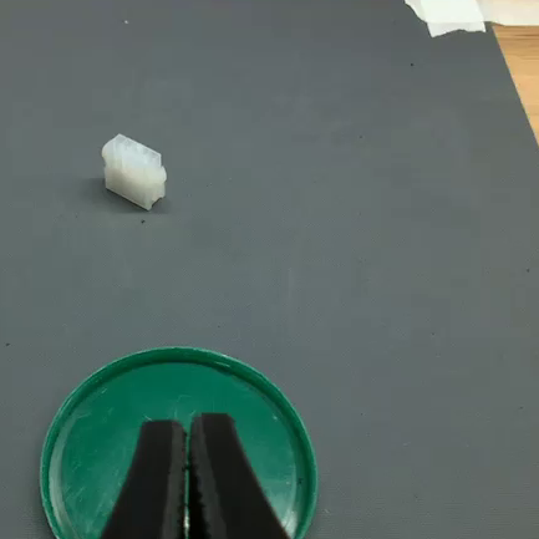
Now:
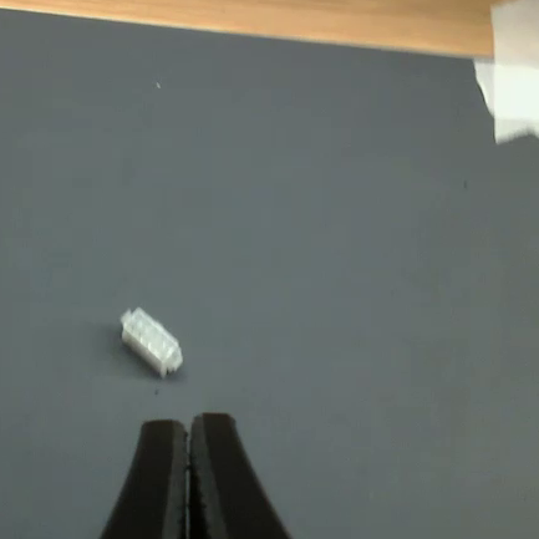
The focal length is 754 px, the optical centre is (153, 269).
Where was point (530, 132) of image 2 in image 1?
[461, 29]
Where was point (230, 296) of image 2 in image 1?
[208, 152]
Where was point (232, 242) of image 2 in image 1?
[204, 116]
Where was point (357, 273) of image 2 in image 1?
[326, 128]
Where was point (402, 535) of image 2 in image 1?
[410, 314]
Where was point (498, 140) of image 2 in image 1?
[433, 35]
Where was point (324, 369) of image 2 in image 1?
[306, 196]
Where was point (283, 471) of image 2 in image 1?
[278, 275]
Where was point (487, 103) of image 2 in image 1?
[418, 15]
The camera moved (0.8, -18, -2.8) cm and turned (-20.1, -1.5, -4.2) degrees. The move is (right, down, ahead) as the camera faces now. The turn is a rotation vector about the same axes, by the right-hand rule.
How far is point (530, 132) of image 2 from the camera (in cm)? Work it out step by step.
In image 1: (461, 29)
Lens distortion: small
Without the rotation = (461, 29) rotated by (20.1, 1.5, 4.2) degrees = (580, -289)
Parallax in y = -289 - 132 = -421 px
Pixels from centre = -289 - 269 = -558 px
Depth = (focal length * move down - pixels from centre * move ahead) / parallax = (754 * (-18) - (-558) * (-2.8)) / (-421) = (-13572 - 1562.4) / (-421) = -15134.4 / (-421) = 35.9 cm
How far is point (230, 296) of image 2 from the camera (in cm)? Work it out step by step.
In image 1: (208, 152)
Lens distortion: small
Without the rotation = (208, 152) rotated by (20.1, 1.5, 4.2) degrees = (257, -142)
Parallax in y = -142 - 296 = -438 px
Pixels from centre = -142 - 269 = -411 px
Depth = (focal length * move down - pixels from centre * move ahead) / parallax = (754 * (-18) - (-411) * (-2.8)) / (-438) = (-13572 - 1150.8) / (-438) = -14722.8 / (-438) = 33.6 cm
